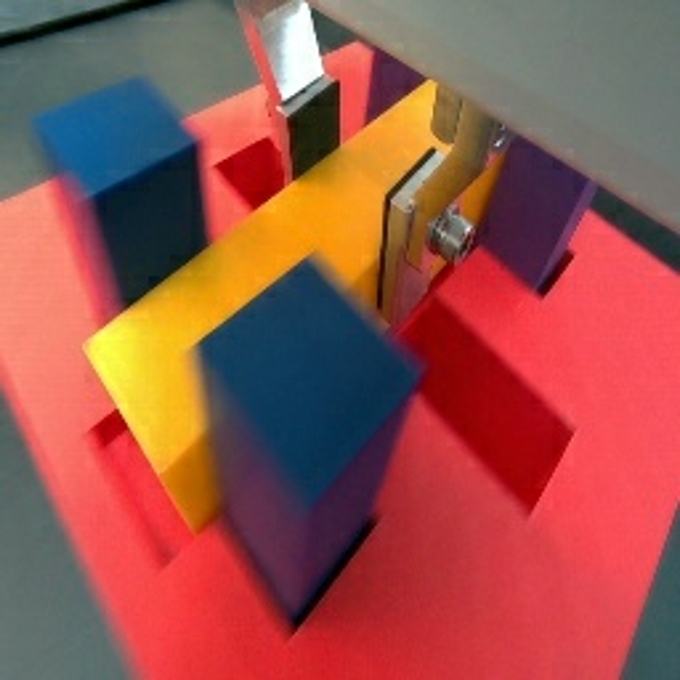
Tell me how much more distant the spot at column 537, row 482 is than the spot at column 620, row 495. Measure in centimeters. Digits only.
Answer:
3.2
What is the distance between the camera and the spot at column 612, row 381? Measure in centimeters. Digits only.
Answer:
15.1
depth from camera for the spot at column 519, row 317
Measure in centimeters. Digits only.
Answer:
16.2
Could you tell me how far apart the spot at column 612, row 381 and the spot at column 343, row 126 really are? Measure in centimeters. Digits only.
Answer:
14.9
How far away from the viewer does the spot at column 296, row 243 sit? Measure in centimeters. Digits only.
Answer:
11.8
